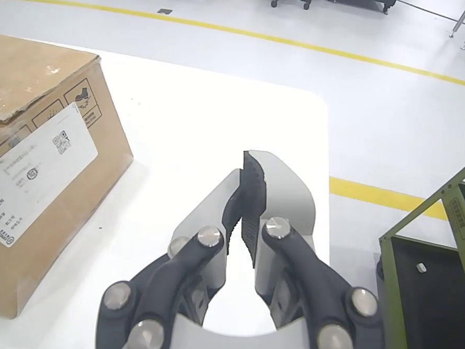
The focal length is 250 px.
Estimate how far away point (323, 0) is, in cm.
294.5
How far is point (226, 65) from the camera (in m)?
1.79
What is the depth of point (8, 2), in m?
2.15
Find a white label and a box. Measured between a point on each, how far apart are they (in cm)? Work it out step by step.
White label: at (13, 192), depth ≈ 20.9 cm
Box: at (24, 144), depth ≈ 20.9 cm
Gap in the image plane ≈ 4.2 cm
Depth gap = 20.9 − 20.9 = 0.0 cm
Distance = √(gap in the image plane² + depth gap²) = √(4.2² + 0.0²) = 4.2 cm
